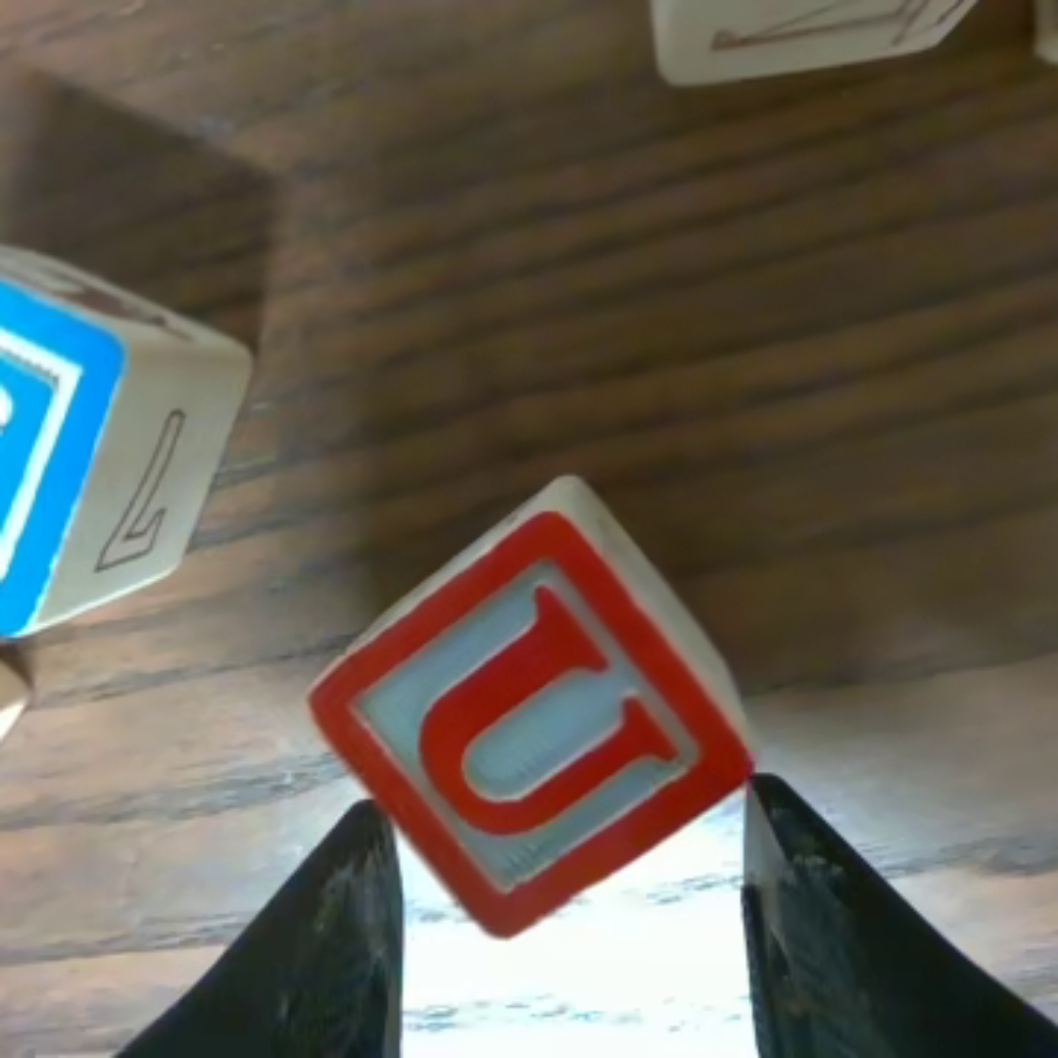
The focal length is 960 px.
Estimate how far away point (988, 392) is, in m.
0.106
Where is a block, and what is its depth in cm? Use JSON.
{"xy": [1, 412], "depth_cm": 8.3}
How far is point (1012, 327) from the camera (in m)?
0.105
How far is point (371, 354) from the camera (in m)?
0.111
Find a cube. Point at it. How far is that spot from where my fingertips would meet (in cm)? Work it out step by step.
Where the fingertips would meet: pixel (540, 875), depth ~ 9.5 cm
Cube: pixel (530, 706), depth ~ 8.2 cm
Ahead = object depth - fingertip depth = 8.2 - 9.5 = -1.3 cm
Right of the fingertips ~ -0.1 cm
Down from the fingertips ~ -1.9 cm
Straight-line distance = sqrt(ahead**2 + right**2 + down**2) = sqrt((-1.3)**2 + (-0.1)**2 + (-1.9)**2) = 2.3 cm
